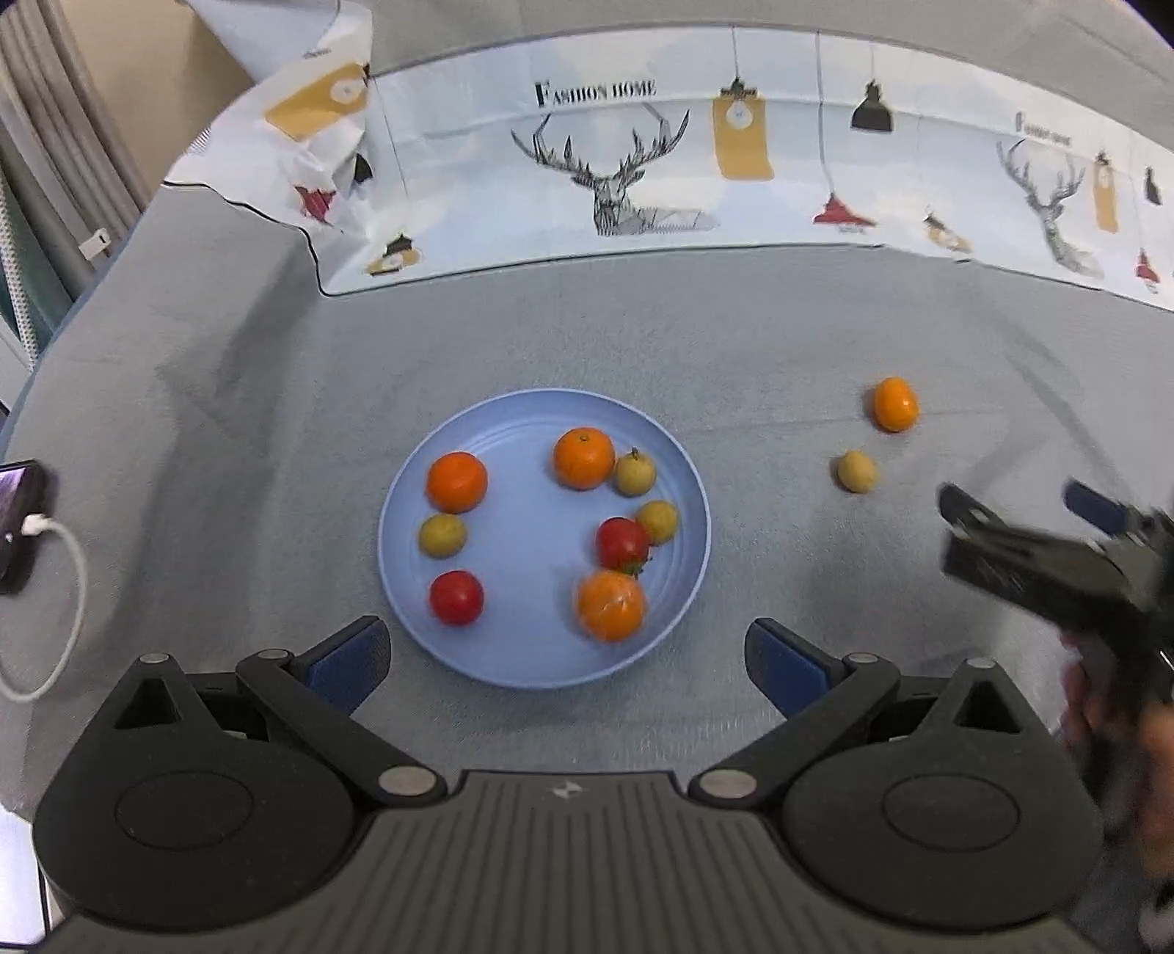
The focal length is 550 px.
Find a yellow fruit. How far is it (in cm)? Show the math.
Pixel: (442, 534)
Edges: (418, 536), (467, 536)
Size in the image = 467 − 418 = 49 px
Real size ≈ 3.0 cm
Distance from the camera = focal length × real size / size in the image = 550 × 3.0 / 49 = 33.7 cm
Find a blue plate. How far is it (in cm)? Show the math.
Pixel: (532, 531)
Edges: (378, 539), (710, 539)
Size in the image = 710 − 378 = 332 px
Real size ≈ 19.8 cm
Distance from the camera = focal length × real size / size in the image = 550 × 19.8 / 332 = 32.8 cm
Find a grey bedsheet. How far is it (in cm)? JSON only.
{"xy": [226, 422], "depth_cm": 32.5}
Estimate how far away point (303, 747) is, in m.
0.066
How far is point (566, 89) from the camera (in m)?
0.462
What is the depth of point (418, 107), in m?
0.463
